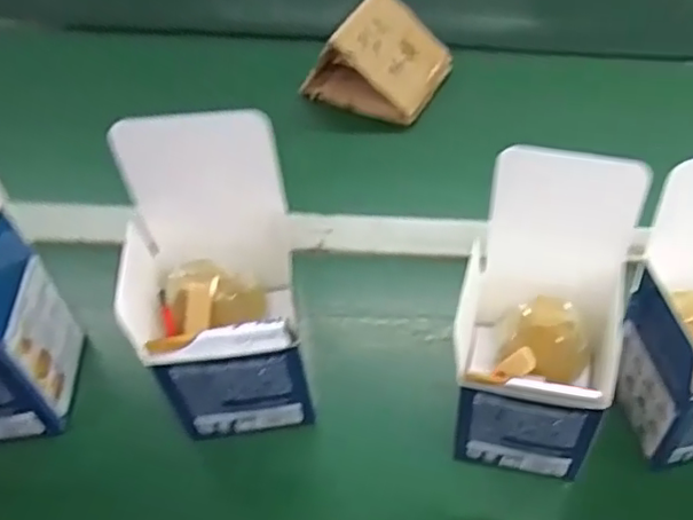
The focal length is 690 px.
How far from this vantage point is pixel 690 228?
0.361m

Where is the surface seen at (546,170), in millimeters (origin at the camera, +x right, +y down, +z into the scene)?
(107, -48, 357)

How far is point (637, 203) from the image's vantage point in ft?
1.143

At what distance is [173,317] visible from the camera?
1.383 feet

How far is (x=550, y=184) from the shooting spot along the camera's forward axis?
0.362 meters

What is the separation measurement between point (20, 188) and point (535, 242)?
0.872m

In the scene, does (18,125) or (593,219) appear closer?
(593,219)

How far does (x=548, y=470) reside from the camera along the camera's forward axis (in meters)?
0.407

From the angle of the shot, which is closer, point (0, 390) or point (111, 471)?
point (0, 390)

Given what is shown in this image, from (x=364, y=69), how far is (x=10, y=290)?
0.348 metres

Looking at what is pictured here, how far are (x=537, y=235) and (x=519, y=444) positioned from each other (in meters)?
0.127

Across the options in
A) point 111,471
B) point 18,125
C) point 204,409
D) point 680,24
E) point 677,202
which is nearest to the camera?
point 677,202

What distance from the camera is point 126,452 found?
613 mm

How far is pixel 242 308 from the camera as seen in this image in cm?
43.4

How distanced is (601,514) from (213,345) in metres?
0.276

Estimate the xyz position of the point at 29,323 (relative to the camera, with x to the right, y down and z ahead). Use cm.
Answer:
(-18.3, 3.9, 44.4)

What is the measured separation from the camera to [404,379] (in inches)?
20.20

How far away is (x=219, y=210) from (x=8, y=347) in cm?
14.0

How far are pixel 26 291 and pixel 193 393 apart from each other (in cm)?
11.8

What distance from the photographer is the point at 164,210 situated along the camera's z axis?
0.424 meters

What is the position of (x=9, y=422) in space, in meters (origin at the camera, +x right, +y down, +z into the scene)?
(-0.201, 0.100, 0.455)

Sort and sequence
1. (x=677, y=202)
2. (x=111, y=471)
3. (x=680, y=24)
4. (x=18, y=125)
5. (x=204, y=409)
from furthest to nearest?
(x=18, y=125) → (x=680, y=24) → (x=111, y=471) → (x=204, y=409) → (x=677, y=202)
